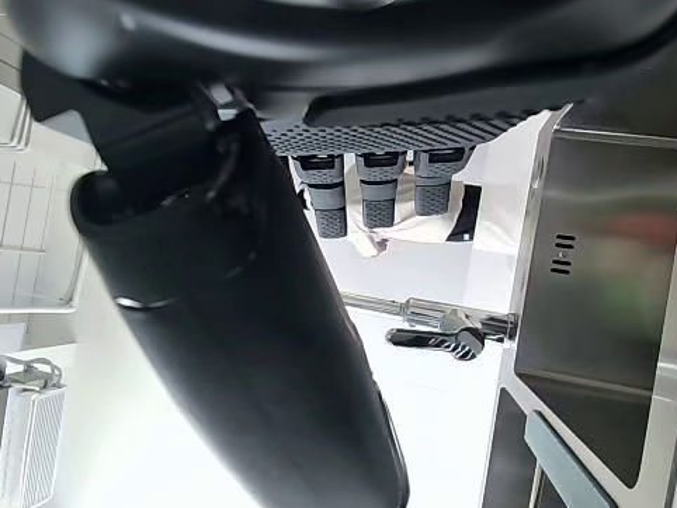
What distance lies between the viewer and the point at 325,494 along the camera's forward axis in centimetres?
8.1

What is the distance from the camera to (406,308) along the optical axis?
540 millimetres

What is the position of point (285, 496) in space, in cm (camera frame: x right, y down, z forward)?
(-1.0, 4.6, 8.0)

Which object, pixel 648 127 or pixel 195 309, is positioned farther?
pixel 648 127

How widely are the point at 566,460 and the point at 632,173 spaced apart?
0.316 meters

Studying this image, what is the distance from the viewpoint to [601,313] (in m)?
0.459

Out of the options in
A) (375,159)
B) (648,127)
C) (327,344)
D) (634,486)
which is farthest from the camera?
(648,127)

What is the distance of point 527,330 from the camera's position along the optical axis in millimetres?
481

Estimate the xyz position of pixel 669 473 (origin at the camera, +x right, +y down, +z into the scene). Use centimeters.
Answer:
(13.5, 9.0, 17.6)

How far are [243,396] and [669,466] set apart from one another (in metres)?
0.197

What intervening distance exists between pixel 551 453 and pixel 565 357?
0.551 feet

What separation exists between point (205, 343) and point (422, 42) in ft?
0.161

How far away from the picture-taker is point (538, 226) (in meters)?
0.486

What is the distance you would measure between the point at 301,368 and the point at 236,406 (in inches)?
0.49

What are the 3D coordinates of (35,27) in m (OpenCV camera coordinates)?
(-0.034, -0.025, 0.046)

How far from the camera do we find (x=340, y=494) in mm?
82

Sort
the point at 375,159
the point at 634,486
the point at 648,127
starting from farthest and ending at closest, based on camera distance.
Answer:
the point at 648,127, the point at 634,486, the point at 375,159

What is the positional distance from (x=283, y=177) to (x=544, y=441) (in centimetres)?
37.3

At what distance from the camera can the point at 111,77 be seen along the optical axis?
0.167 ft

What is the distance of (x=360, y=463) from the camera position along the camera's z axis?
0.264 ft

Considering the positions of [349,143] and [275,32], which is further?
[349,143]

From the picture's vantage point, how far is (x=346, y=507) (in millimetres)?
85

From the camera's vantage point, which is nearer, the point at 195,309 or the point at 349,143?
the point at 195,309
